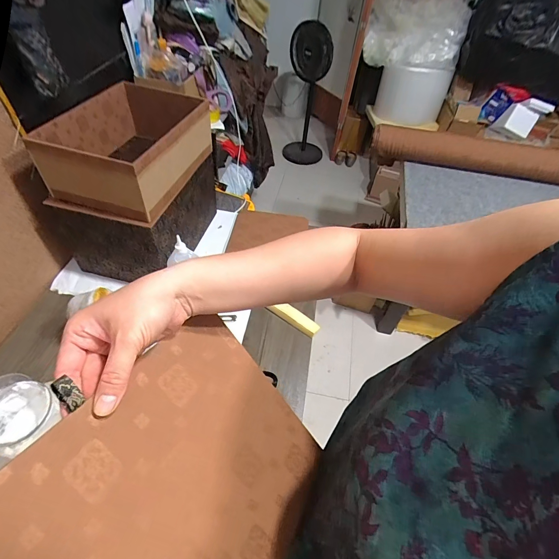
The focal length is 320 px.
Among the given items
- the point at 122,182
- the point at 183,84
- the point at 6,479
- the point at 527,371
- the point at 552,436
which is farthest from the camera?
the point at 183,84

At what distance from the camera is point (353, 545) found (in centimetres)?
21.7

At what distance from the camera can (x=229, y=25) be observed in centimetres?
142.2

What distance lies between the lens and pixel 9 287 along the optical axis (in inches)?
29.49

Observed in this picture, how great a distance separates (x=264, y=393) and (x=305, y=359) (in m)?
0.408

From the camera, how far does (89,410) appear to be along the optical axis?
251 millimetres

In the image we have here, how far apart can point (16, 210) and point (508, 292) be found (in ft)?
3.054

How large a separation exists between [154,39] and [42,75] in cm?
49.1

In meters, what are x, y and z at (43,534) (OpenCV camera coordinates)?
(-0.152, 0.164, 0.207)

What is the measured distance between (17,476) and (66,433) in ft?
0.112

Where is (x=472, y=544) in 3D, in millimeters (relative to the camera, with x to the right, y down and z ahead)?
(99, 135, 164)

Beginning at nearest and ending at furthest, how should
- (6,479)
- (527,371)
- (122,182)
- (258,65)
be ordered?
(527,371) → (6,479) → (122,182) → (258,65)

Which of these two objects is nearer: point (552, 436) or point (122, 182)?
point (552, 436)

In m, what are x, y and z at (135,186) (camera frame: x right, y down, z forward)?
(-0.287, -0.184, 0.639)

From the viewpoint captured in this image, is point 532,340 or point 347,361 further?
point 347,361

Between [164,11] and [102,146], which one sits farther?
[164,11]

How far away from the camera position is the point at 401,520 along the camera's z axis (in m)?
0.196

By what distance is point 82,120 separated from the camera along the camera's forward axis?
2.422ft

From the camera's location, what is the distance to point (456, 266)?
0.853 ft

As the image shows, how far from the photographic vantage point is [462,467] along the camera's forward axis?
18.1 cm

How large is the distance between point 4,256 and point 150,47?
35.47 inches

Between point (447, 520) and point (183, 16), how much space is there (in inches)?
66.63

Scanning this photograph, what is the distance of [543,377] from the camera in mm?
172
